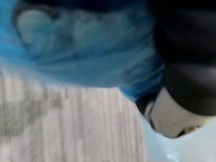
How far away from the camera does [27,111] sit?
1.942 feet

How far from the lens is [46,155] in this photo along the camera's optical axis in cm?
59.6

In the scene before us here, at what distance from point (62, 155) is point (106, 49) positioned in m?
0.570

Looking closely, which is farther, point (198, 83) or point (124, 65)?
point (124, 65)

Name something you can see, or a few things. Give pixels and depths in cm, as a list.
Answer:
- blue bag (59, 35): 9.2 cm

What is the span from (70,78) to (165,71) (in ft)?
0.142

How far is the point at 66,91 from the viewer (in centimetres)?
63.9

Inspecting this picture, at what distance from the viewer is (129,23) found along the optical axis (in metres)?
0.085

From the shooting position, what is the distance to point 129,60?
0.305 feet

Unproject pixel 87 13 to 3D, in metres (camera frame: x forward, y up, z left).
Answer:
(0.086, 0.023, 0.007)

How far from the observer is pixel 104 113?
682 millimetres

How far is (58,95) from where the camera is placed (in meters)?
0.629

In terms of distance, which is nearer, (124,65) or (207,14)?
(207,14)

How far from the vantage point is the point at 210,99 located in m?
0.066

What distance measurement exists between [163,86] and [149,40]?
1.7 centimetres

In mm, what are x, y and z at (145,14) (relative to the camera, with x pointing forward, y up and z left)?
(82, 21, -13)

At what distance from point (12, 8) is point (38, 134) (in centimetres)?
54.4

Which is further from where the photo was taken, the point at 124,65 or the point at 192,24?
the point at 124,65
